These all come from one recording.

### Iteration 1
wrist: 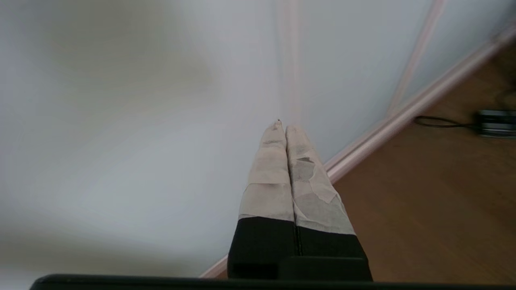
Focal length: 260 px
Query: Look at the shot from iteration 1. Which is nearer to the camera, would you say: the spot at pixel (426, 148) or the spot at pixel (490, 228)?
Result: spot at pixel (490, 228)
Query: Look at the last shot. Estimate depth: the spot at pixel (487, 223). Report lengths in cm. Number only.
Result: 91.7

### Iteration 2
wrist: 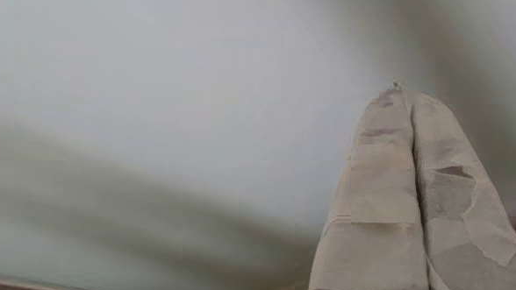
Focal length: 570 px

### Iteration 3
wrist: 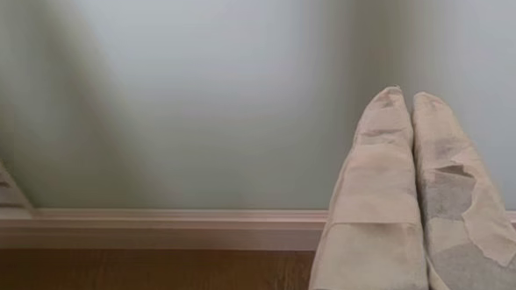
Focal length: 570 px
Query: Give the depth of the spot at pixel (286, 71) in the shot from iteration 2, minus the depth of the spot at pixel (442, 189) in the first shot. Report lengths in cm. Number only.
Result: -52.3
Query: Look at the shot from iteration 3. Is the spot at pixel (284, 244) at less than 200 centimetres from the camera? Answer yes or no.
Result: yes
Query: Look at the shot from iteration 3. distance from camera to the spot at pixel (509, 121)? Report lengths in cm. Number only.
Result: 67.4
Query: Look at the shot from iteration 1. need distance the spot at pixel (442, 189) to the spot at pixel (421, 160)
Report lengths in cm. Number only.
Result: 14.1
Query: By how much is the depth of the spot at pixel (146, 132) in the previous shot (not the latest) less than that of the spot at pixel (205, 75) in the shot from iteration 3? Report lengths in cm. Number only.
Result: 14.1
